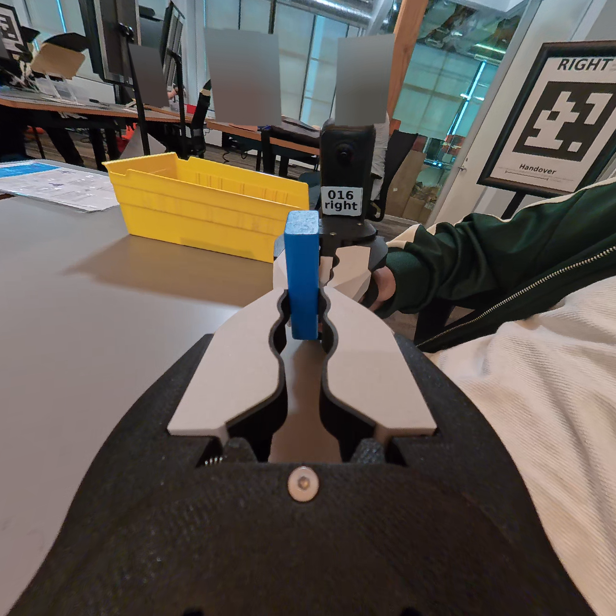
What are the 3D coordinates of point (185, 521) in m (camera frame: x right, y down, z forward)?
(-0.021, 0.037, 0.045)

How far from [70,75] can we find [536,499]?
10.549 feet

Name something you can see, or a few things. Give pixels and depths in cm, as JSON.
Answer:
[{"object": "grey table", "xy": [100, 333], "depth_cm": 24.6}, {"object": "yellow bin", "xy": [200, 203], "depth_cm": 37.7}, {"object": "framed sign", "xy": [560, 116], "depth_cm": 63.9}, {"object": "blue rectangular block", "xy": [301, 266], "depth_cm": 11.2}]

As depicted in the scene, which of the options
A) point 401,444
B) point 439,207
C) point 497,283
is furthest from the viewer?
point 439,207

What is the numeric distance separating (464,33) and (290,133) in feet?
14.783

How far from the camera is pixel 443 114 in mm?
4985

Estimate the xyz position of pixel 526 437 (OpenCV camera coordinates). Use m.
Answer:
(0.162, 0.096, 0.192)

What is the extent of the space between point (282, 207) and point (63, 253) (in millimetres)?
296

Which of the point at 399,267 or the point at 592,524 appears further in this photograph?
the point at 399,267

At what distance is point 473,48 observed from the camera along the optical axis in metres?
4.019

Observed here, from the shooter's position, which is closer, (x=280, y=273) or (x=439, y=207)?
(x=280, y=273)

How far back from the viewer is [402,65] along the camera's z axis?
2165 millimetres

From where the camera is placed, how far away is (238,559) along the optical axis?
0.041 metres

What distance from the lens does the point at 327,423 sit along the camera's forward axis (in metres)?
0.077

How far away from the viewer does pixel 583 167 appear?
2.102ft

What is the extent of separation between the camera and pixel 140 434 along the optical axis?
62 millimetres

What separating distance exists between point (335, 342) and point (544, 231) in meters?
0.400

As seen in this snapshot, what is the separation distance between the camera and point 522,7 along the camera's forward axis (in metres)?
2.724
